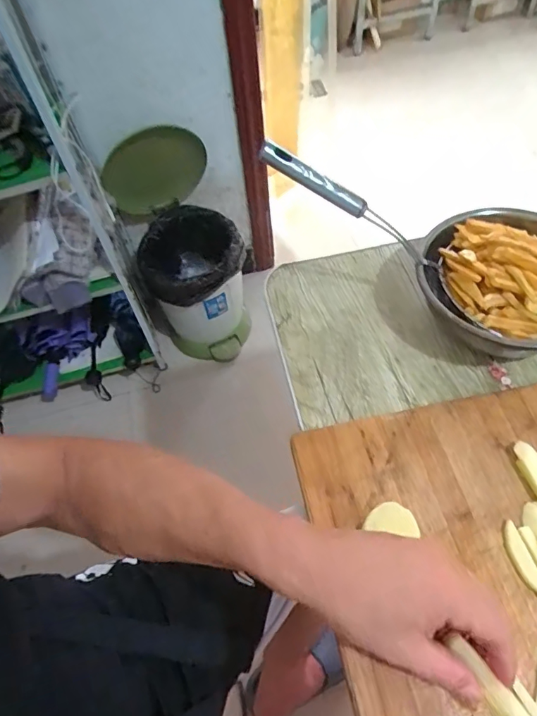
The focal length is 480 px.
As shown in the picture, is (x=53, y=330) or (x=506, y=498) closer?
(x=506, y=498)

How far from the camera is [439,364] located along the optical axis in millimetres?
504

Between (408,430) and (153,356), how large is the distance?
100.8 cm

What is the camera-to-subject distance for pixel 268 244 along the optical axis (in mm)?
1507

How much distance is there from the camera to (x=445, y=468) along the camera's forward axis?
1.360ft

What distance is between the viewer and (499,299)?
46.6cm

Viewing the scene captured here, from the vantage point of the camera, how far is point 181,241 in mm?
1271

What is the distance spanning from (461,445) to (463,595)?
166 millimetres

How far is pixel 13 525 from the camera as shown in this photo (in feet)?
1.162

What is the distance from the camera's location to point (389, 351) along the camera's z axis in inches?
20.07

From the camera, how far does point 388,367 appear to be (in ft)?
1.634

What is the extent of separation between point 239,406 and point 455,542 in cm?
108.8

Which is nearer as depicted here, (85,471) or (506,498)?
(85,471)

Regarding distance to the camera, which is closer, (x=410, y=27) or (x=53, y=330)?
(x=53, y=330)

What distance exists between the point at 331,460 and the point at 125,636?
27.5cm

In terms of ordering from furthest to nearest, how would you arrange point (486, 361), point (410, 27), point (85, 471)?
point (410, 27), point (486, 361), point (85, 471)

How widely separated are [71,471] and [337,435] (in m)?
0.226

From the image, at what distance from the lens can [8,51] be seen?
2.634 ft

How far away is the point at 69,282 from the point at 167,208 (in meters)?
0.369

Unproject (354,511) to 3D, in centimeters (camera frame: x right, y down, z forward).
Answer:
(7.2, 12.9, 40.3)

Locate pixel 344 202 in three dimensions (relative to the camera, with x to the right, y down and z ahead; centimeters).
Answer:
(7.3, -14.8, 45.6)

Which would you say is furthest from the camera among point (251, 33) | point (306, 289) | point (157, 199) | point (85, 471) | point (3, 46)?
point (157, 199)

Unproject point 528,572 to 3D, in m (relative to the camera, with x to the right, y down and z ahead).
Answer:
(0.197, 0.162, 0.363)
